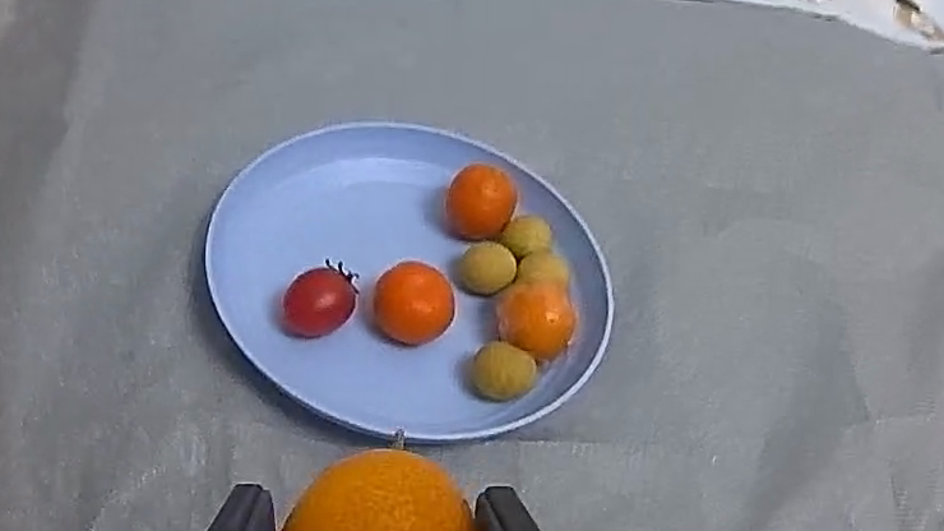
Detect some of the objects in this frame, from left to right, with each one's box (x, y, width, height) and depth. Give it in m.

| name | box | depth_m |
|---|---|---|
| blue plate | [205, 123, 407, 320] | 0.493 |
| green olive | [457, 241, 61, 55] | 0.459 |
| green olive | [471, 342, 66, 60] | 0.418 |
| green olive | [500, 216, 54, 43] | 0.474 |
| green olive | [517, 250, 55, 40] | 0.461 |

